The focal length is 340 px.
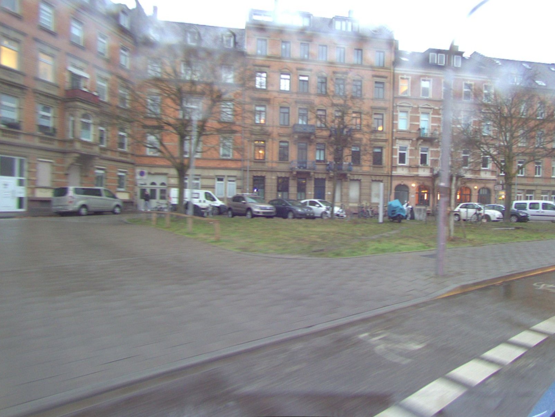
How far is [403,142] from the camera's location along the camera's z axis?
37.0 metres

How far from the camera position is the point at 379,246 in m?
10.5

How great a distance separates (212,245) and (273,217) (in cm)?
1313

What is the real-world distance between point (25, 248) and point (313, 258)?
7257mm

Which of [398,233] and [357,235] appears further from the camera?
[398,233]

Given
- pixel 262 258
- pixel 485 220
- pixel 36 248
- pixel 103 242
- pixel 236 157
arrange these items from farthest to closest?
pixel 236 157 → pixel 485 220 → pixel 103 242 → pixel 36 248 → pixel 262 258

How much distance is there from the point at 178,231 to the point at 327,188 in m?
24.8

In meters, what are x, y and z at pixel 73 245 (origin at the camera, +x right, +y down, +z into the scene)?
(-5.50, 0.97, 9.62)

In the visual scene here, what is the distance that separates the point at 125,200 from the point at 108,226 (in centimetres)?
1864

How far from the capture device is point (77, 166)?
1124 inches

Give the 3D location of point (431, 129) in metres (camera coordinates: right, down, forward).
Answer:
(16.75, -8.30, 36.53)

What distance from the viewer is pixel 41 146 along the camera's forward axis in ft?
83.3

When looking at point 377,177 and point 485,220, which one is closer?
point 485,220

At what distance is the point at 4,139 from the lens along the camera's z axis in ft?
76.3

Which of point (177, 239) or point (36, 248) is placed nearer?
point (36, 248)

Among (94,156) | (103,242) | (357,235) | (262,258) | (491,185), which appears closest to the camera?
(262,258)

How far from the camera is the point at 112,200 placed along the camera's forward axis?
26.6 m

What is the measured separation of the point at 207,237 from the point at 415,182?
31.3 m

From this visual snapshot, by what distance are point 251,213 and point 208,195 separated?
9.83 m

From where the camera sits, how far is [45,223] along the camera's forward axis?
16.8m

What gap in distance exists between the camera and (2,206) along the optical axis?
2365 centimetres

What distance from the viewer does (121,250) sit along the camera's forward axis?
28.8 ft

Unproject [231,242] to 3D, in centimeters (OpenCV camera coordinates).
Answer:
(-139, 99, 1074)
